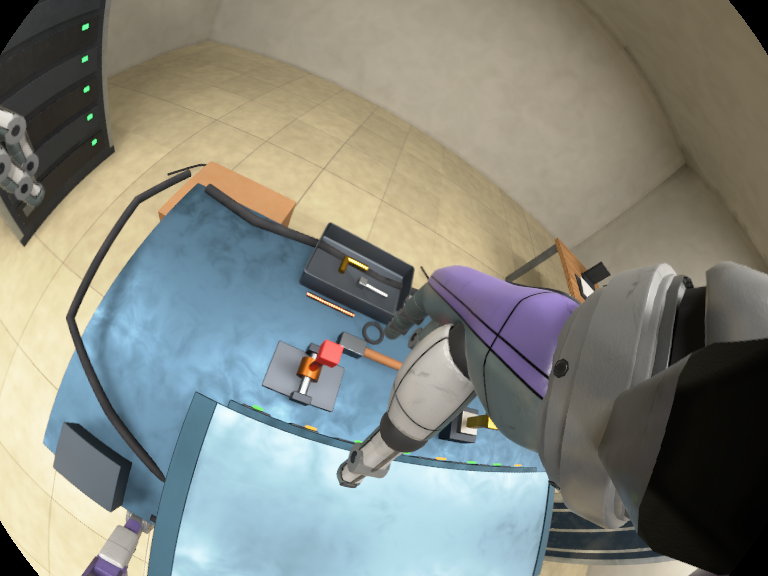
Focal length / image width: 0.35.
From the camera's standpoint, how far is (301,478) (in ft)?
0.85

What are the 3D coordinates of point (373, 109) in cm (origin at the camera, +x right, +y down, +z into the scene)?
(-15.1, -256.4, 330.7)

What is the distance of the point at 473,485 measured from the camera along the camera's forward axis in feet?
1.17

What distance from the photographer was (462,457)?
1.936 ft

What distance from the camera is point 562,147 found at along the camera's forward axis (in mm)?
3207

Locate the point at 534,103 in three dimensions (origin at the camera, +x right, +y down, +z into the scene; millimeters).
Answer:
(2165, -2655, 2836)

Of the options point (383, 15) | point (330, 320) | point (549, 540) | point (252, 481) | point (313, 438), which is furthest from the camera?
point (383, 15)

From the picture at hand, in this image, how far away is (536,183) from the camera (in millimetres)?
3859

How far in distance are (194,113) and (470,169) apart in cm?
380.0

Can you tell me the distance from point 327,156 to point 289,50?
260.8 centimetres

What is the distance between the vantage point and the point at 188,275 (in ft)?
1.56

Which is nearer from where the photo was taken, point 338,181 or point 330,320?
point 330,320

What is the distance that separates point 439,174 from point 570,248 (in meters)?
3.57

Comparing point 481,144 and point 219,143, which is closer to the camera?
point 219,143

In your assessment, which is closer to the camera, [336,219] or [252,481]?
[252,481]

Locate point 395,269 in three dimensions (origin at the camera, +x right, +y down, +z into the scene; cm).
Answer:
(3.2, -5.1, 75.0)

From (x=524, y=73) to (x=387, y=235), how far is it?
3181 mm

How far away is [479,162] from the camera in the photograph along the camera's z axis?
3876mm

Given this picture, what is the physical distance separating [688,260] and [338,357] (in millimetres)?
4948

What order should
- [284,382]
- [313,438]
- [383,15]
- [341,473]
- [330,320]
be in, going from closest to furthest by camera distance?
[341,473] < [313,438] < [284,382] < [330,320] < [383,15]

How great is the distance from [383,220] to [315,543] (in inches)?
85.90

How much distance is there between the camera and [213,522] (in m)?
0.18

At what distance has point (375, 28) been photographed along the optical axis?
8.112ft
